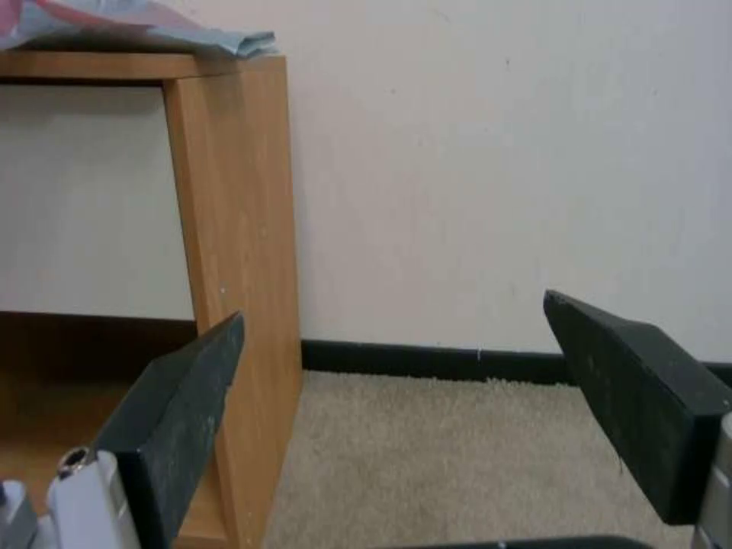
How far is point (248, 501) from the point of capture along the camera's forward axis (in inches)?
17.33

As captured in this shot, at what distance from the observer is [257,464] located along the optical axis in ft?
1.535

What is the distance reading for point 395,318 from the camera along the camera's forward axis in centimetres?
73.4

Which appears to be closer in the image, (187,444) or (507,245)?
(187,444)

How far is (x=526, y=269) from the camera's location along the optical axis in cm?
69.0

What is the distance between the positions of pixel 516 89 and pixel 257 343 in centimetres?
49.1

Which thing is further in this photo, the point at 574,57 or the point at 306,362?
the point at 306,362

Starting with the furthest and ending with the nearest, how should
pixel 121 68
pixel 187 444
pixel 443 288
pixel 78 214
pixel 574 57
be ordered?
pixel 443 288 → pixel 574 57 → pixel 78 214 → pixel 121 68 → pixel 187 444

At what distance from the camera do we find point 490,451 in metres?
0.623

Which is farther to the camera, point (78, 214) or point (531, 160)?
point (531, 160)

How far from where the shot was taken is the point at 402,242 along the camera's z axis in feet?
2.235

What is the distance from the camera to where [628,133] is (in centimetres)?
60.6

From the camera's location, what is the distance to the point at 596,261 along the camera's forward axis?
67.9cm

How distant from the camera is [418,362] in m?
0.764

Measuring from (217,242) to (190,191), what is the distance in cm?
5.4

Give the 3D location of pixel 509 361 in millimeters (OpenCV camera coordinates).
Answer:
(292, 127, 756)

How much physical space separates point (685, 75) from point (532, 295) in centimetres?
34.6

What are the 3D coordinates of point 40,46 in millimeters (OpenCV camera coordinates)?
(-230, -123, 260)

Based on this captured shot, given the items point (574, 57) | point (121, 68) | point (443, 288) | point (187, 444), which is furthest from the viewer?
point (443, 288)

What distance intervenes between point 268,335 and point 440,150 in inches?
14.17

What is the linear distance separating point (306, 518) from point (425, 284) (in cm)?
36.5

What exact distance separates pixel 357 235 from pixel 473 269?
220 millimetres

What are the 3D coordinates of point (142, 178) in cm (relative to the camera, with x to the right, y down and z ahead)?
(-17.9, -6.0, 29.6)
